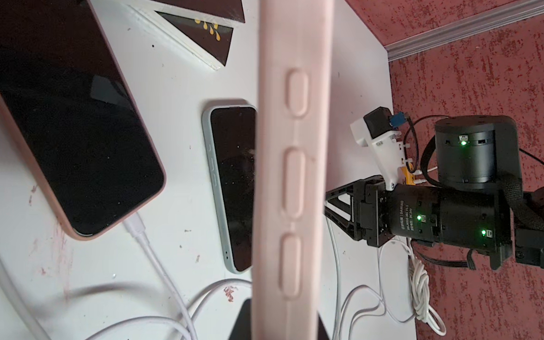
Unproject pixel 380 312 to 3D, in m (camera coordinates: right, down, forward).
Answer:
(0.192, 0.231, 0.573)

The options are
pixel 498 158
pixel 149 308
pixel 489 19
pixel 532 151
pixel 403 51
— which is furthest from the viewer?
pixel 403 51

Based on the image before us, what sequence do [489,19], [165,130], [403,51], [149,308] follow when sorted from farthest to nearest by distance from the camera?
[403,51] > [489,19] > [165,130] > [149,308]

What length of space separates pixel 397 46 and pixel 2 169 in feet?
2.905

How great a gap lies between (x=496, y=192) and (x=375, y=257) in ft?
1.032

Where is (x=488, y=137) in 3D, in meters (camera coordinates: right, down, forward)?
(0.199, -0.029, 0.282)

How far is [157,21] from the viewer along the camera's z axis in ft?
0.833

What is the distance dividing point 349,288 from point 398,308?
0.222 metres

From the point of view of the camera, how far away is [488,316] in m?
0.691

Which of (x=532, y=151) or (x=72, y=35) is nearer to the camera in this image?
(x=72, y=35)

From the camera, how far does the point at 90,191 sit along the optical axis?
0.668 ft

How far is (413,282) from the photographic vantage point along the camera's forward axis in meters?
0.707

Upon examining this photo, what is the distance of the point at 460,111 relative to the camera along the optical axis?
0.751 meters

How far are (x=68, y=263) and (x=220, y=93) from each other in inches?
7.28

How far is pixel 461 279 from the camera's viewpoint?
72.7 centimetres

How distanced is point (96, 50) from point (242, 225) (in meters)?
0.185

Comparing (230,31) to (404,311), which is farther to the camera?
(404,311)

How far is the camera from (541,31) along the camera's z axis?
0.660 metres

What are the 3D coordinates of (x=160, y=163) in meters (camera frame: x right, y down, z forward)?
(-0.086, -0.006, 0.244)

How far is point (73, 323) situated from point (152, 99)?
15.1 centimetres

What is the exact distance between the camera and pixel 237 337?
0.072m

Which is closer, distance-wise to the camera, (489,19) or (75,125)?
(75,125)

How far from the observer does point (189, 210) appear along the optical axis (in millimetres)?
274
